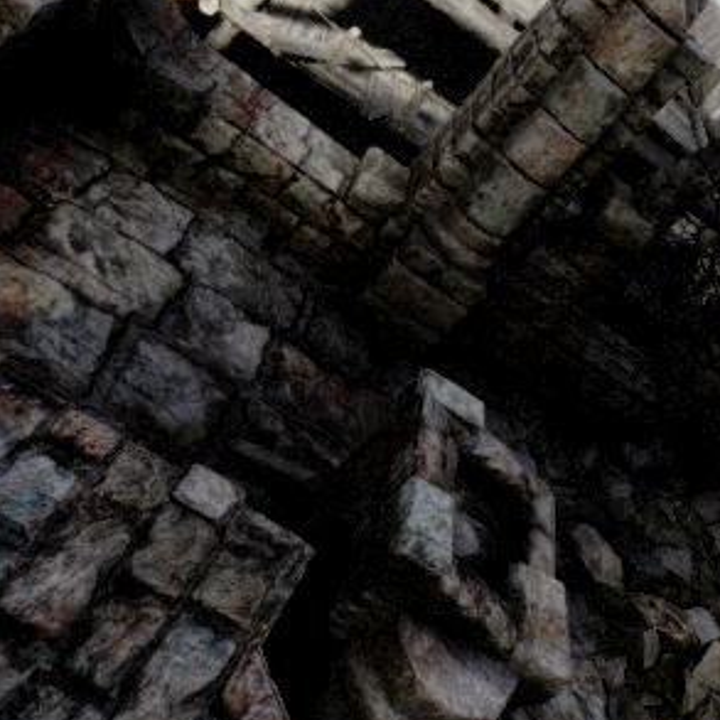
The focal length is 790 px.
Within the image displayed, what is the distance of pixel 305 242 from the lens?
889cm

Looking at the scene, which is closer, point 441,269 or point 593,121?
point 593,121

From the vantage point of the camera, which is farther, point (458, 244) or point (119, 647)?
point (458, 244)

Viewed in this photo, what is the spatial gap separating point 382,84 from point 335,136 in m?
2.41

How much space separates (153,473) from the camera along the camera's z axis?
13.4 feet

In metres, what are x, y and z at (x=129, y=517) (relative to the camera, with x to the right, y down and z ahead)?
(-1.04, 0.70, 3.93)

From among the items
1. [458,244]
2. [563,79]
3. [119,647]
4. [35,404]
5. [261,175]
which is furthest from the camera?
[261,175]

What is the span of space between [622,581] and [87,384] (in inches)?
212

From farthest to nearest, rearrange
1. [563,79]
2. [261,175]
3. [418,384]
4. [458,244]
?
[261,175]
[458,244]
[563,79]
[418,384]

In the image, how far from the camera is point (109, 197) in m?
7.58

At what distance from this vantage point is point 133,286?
7033 millimetres

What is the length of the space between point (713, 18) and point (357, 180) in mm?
46829

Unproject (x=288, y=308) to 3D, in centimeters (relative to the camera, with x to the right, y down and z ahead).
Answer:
(-68, -57, 810)

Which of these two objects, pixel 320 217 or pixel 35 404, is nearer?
pixel 35 404

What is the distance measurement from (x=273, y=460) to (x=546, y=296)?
4128mm

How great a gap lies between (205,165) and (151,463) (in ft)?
16.8

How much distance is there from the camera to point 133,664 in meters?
3.60

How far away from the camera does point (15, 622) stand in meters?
3.55

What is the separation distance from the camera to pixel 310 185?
845cm

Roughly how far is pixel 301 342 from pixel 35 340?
8.16 feet

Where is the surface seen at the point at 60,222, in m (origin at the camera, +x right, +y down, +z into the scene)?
(-2.50, -1.22, 7.02)

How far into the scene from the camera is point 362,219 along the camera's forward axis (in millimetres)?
8610

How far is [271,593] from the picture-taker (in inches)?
155
